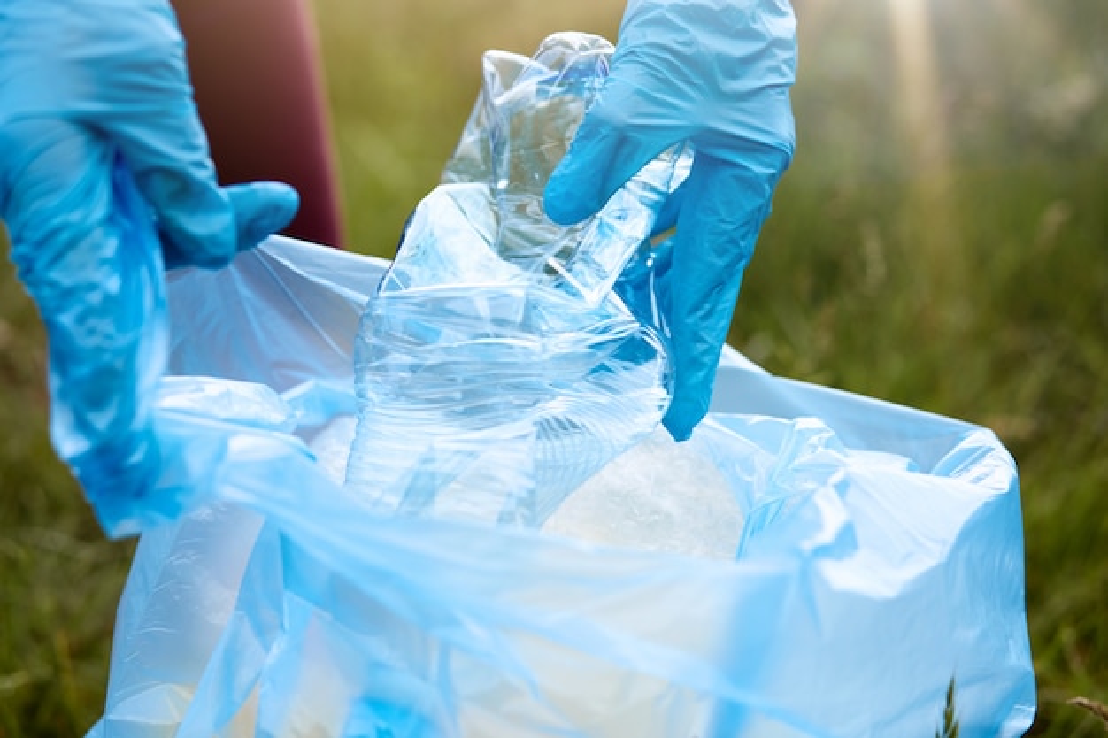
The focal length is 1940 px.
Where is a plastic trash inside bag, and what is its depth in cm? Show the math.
Pixel: (514, 314)
Endpoints: (461, 515), (581, 34)
Span in the image = √((581 − 461)² + (515 − 34)²) = 496 px
True span ≈ 22.0 cm
Distance = focal length × true span / span in the image = 1940 × 22.0 / 496 = 86.0 cm
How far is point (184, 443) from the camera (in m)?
0.762
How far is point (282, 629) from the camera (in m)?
0.815
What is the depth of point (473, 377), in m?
0.847
